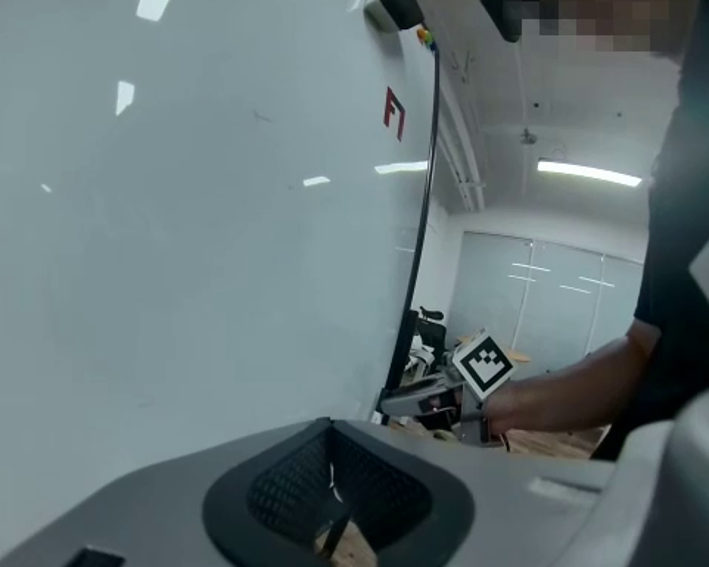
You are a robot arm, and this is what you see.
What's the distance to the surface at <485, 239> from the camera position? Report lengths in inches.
127.0
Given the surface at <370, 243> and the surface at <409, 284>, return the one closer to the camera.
surface at <370, 243>
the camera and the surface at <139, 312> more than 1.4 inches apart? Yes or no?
Yes.
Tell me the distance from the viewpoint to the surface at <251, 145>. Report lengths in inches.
4.6
